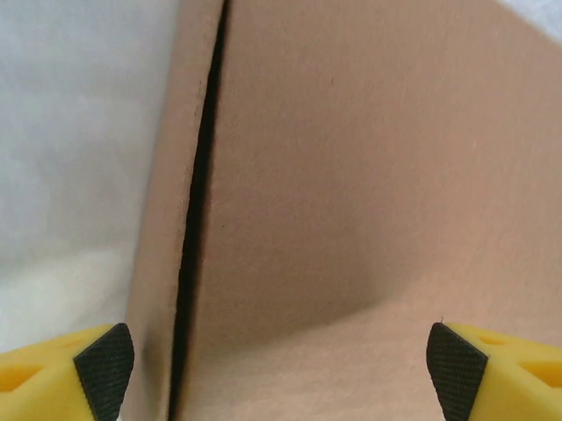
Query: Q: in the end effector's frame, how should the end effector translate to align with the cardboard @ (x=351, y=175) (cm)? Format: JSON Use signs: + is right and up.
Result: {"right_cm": 2.8, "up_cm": 2.7}
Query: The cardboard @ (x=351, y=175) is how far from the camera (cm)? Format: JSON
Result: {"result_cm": 13.0}
